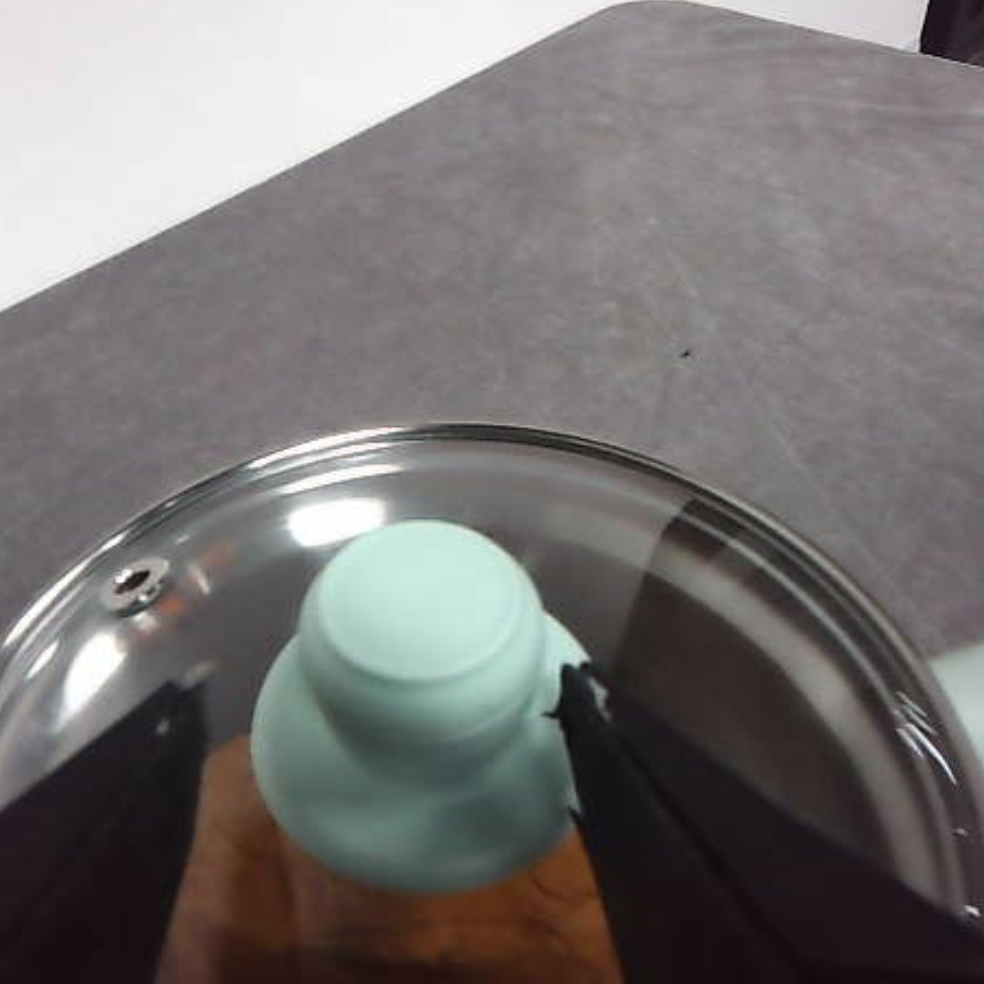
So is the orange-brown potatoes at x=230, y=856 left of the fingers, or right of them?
Should be left.
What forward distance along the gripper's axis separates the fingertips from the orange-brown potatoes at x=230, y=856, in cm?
Around 1.7 cm to go.
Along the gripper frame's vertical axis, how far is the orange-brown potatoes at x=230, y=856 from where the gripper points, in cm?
Shift 3.9 cm down.
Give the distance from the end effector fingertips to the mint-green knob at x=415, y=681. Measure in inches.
About 0.4 in straight-line.
